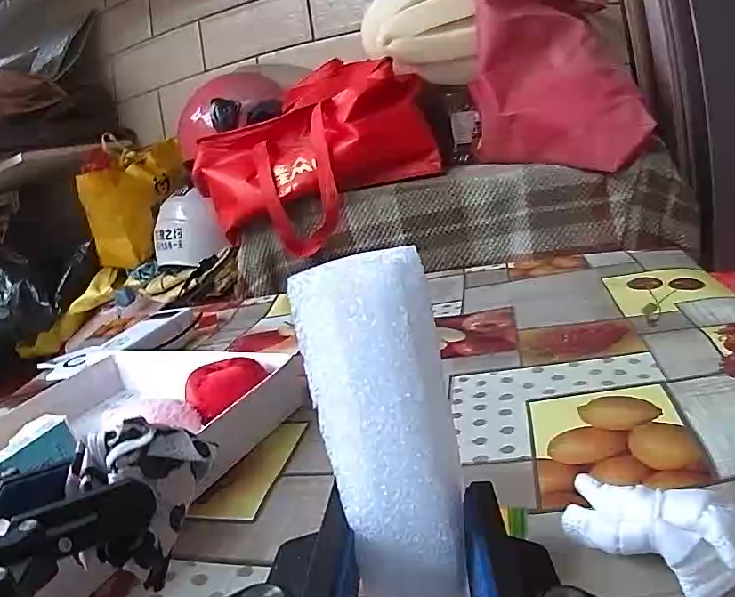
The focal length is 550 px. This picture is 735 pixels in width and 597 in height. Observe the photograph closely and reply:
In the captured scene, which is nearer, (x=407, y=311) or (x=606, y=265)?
(x=407, y=311)

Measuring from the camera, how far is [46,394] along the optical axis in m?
0.467

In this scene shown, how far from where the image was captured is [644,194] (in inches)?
27.32

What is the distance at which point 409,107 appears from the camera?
84.7 centimetres

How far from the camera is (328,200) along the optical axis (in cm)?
80.2

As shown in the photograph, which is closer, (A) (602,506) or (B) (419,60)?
(A) (602,506)

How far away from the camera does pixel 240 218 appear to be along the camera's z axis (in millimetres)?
885

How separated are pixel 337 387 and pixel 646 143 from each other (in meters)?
0.731

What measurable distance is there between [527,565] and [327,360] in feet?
0.163

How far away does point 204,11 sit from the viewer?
115.3 centimetres

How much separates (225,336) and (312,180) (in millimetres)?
293

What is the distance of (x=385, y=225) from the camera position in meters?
0.852

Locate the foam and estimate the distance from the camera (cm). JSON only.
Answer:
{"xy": [384, 428], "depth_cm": 9.2}

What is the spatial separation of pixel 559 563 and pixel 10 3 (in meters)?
1.904

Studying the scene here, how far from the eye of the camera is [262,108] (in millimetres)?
986

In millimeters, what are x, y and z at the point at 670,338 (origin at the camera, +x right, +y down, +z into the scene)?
(248, 29, 402)

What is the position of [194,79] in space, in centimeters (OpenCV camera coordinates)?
(-42.0, -53.0, 120.4)

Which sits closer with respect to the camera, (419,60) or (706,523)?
(706,523)
